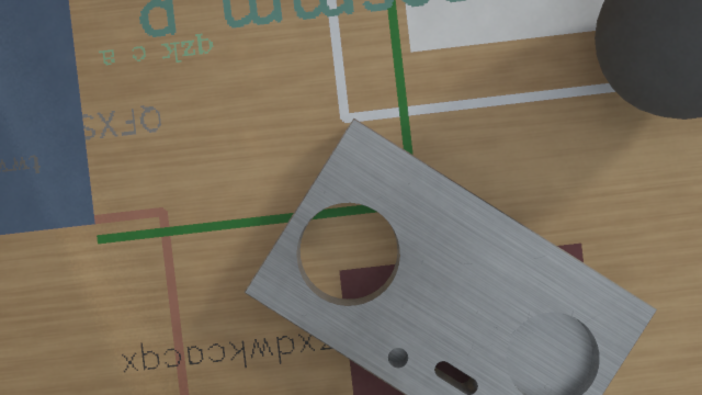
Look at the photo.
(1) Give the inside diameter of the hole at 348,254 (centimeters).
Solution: about 3.5 centimetres
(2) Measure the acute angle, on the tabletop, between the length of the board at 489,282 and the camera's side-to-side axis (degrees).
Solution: about 32 degrees
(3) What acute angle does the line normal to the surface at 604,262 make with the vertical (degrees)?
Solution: about 0 degrees
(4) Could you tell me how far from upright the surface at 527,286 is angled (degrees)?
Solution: about 90 degrees
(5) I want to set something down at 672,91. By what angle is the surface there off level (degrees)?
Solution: about 63 degrees
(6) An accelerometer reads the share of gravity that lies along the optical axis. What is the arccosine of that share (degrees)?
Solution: about 1 degree
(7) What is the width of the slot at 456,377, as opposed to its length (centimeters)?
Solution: about 0.6 centimetres
